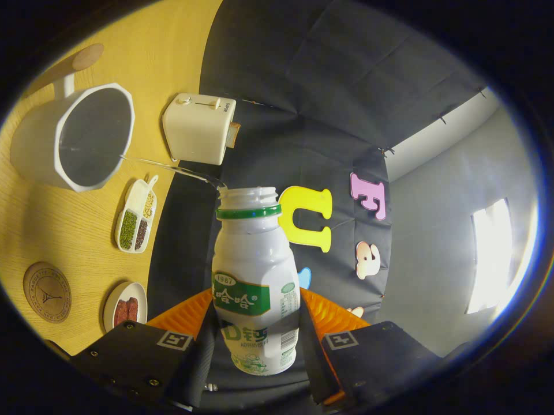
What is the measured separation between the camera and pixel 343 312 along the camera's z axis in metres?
0.095

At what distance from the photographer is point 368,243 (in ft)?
3.606

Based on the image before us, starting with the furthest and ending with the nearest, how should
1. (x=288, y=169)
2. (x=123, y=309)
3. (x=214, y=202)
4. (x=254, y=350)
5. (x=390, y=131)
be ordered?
(x=390, y=131) → (x=288, y=169) → (x=214, y=202) → (x=123, y=309) → (x=254, y=350)

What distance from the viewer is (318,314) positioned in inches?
3.73

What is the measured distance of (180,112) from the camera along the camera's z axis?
0.525 meters

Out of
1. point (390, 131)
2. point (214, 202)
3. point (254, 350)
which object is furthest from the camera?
point (390, 131)

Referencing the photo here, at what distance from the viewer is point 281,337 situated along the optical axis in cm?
9.6

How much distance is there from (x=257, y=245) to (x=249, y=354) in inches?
3.66

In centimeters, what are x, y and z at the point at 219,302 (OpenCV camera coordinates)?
(-3.4, 6.6, 9.6)

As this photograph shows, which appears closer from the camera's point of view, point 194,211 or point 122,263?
point 122,263

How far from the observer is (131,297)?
334mm

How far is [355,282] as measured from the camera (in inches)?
37.32

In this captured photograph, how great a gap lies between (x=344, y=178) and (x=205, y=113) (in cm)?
99.0

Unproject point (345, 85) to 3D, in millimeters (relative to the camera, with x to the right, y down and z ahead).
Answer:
(480, -935, 936)

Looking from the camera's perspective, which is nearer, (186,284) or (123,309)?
(123,309)

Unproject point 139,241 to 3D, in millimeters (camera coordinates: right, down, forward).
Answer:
(-376, 106, 413)

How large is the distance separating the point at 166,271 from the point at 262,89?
129.8 centimetres

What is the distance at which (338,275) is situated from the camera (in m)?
0.923

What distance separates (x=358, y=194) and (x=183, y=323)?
1.328 metres

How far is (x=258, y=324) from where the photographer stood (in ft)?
0.287

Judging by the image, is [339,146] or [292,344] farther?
[339,146]

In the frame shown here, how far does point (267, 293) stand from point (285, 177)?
38.48 inches

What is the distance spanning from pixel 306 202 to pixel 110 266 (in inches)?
36.80
